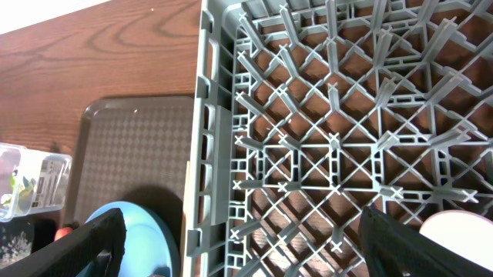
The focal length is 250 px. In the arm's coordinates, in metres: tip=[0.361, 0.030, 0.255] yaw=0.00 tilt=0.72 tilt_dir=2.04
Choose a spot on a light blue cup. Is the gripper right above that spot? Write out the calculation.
Light blue cup: pixel (151, 258)
Spot straight below the gripper: (317, 200)
Offset right in the picture ≈ -0.268 m
Offset up in the picture ≈ -0.098 m
Picture right, in the arm's axes = (cos(yaw), sin(yaw)) = (cos(0.00), sin(0.00)) = (1.000, 0.000)
Picture up, in the arm's axes = (-sin(yaw), cos(yaw)) = (0.000, 1.000)
Move = offset right * picture right + offset up * picture up = -0.268 * (1.000, 0.000) + (-0.098) * (0.000, 1.000) = (-0.268, -0.098) m
Target = tip + move = (0.361, 0.030) + (-0.268, -0.098) = (0.093, -0.068) m
Distance to move = sqrt((-0.268)^2 + (-0.098)^2) = 0.285 m
Lined up (within 0.02 m)? 0.285 >= 0.02, so no
